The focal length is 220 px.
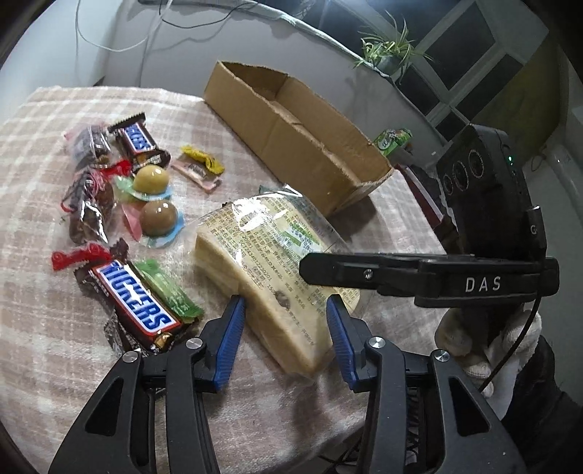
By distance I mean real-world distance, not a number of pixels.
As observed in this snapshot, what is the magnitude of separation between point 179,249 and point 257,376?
0.10m

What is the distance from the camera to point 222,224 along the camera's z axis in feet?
0.39

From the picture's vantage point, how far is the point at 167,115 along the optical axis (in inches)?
8.06

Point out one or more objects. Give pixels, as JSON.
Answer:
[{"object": "plain pale wall", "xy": [73, 43]}, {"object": "potted spider plant", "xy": [390, 50]}, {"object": "curved pale ledge", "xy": [328, 38]}]

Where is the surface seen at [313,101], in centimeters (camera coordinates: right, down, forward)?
(4.4, -23.9, 32.7)

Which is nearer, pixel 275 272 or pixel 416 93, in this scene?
pixel 275 272

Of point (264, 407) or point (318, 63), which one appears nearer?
point (264, 407)

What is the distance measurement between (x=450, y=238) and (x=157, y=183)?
1647 mm

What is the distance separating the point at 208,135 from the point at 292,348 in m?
0.23

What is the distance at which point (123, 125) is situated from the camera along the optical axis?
0.495ft

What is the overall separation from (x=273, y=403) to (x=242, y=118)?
0.884ft

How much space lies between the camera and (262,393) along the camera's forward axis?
11.6 cm

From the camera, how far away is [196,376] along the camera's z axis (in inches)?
2.47

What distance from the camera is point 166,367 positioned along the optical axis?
61 mm

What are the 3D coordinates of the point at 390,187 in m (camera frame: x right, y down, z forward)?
(0.212, -0.113, 0.421)

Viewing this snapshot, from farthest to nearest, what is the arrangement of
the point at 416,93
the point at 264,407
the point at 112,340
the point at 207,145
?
the point at 416,93
the point at 207,145
the point at 264,407
the point at 112,340

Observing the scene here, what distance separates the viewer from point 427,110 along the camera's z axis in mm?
1546

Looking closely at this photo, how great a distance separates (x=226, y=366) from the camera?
0.07m
